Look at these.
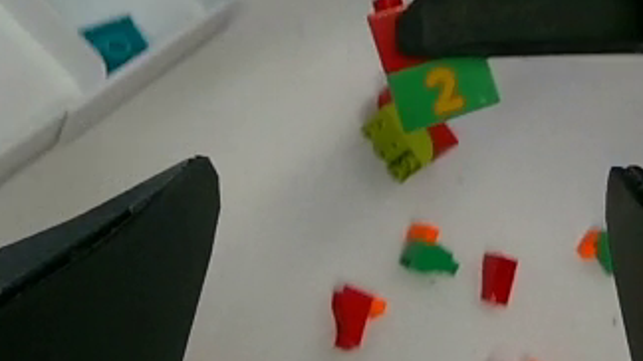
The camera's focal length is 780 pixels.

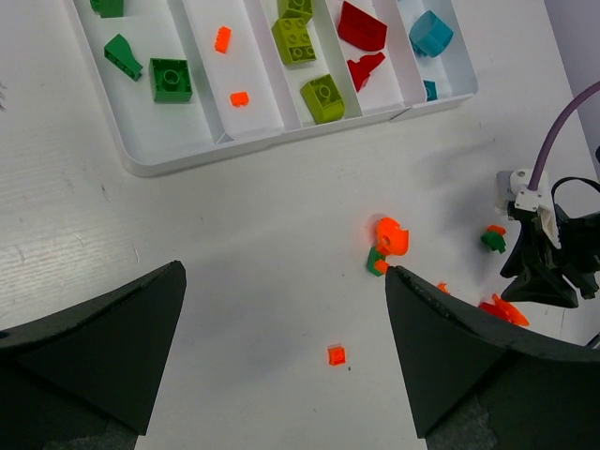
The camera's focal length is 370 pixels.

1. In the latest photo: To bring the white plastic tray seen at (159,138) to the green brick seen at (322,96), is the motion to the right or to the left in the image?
right
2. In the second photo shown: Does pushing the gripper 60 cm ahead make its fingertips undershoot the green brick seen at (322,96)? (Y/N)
N.
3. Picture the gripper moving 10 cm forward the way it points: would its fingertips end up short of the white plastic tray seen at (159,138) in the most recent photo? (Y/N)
Y.
